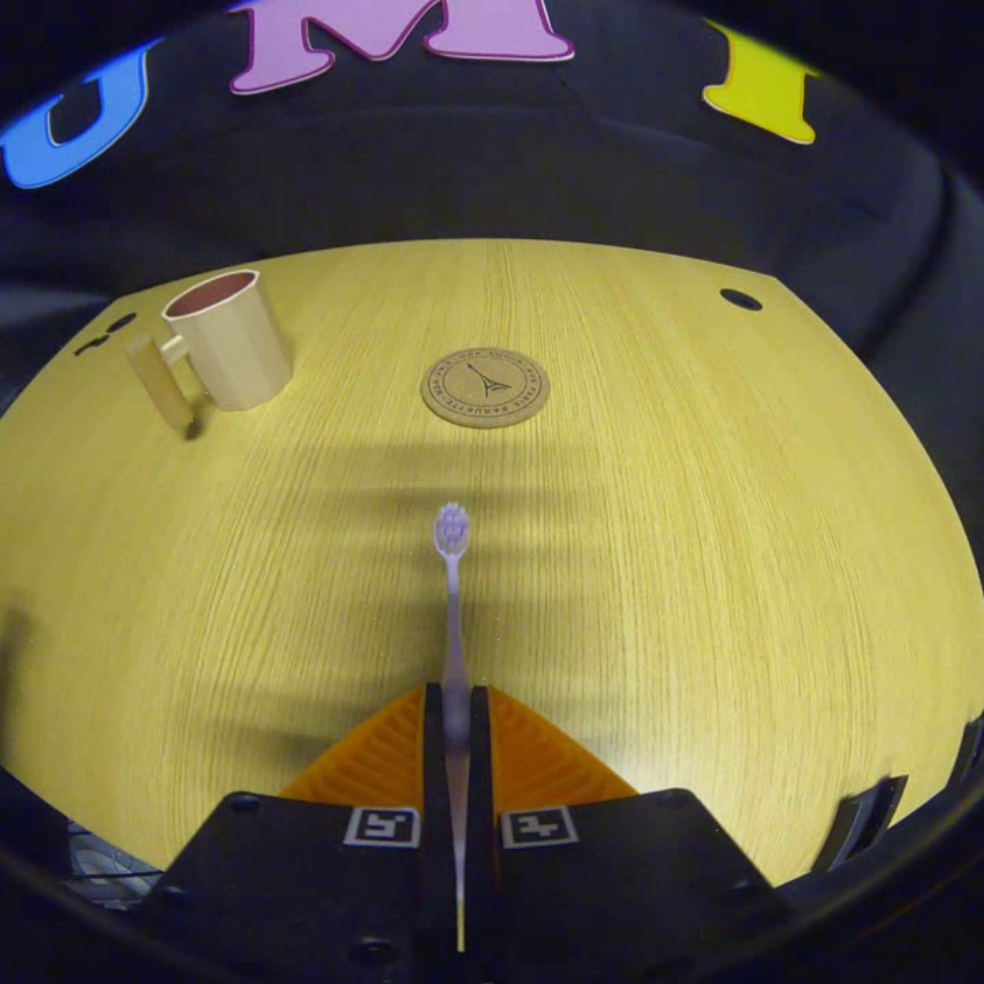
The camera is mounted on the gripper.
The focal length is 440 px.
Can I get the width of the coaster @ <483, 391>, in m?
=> Roughly 0.089m.
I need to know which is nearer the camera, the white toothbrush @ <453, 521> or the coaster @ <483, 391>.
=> The white toothbrush is nearer.
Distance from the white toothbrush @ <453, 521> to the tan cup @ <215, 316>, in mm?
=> I get 221mm.
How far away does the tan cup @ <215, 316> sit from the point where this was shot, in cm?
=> 23.9cm.
